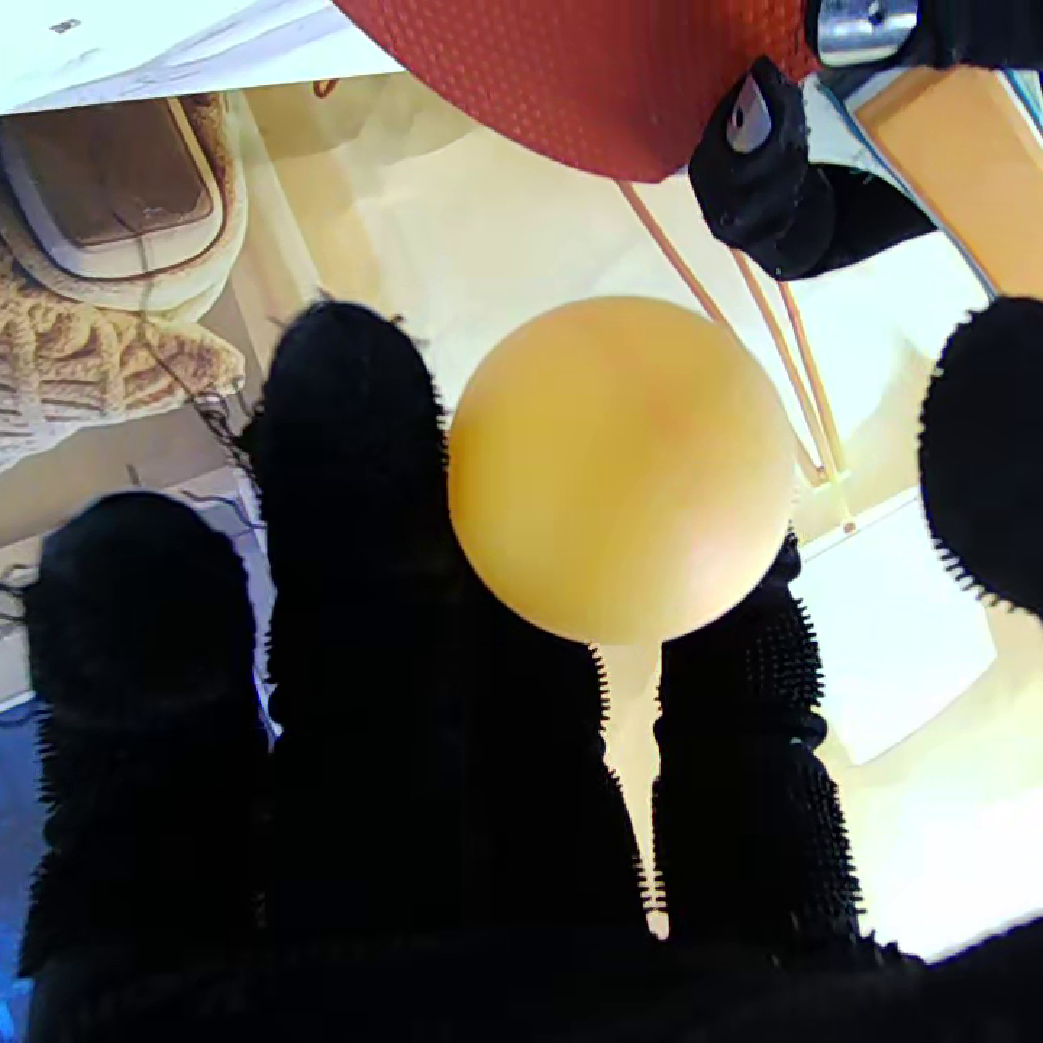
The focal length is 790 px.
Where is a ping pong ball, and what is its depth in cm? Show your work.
Position in the image: (620, 429)
Opposite edges: (621, 297), (621, 643)
Size in pixels = 643 − 297 = 346 px
True size ≈ 4.2 cm
Depth = focal length × true size / size in pixels = 790 × 4.2 / 346 = 9.6 cm
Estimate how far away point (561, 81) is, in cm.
15.8
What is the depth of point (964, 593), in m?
0.66
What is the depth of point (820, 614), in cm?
59.8
